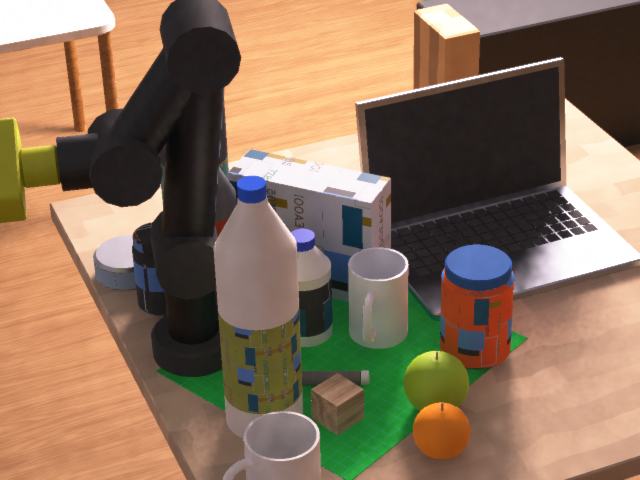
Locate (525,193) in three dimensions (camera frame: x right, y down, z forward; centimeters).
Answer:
(28.3, -6.4, 211.9)

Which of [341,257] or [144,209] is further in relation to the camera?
[144,209]

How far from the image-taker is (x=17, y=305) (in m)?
3.18

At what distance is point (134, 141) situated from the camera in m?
1.65

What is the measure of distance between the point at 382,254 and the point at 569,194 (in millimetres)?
378

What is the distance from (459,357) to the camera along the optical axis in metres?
1.81

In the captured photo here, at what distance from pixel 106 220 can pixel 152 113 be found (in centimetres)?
50.2

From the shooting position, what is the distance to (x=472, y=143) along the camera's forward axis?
205.6 cm

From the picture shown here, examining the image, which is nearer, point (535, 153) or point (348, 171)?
point (348, 171)

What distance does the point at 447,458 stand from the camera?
1.67 meters

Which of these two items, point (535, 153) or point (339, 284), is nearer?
point (339, 284)

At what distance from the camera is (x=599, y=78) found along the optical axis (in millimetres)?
3524

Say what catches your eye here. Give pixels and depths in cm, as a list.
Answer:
- bottle [258,310]: 162.0 cm
- laptop [486,181]: 208.7 cm

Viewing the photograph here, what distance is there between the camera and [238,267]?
5.231 feet

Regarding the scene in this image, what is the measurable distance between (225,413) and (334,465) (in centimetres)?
15.6

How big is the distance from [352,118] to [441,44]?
797 mm

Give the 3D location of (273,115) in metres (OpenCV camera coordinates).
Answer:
(-0.116, -0.311, 3.843)

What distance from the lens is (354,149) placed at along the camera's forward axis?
7.428 feet
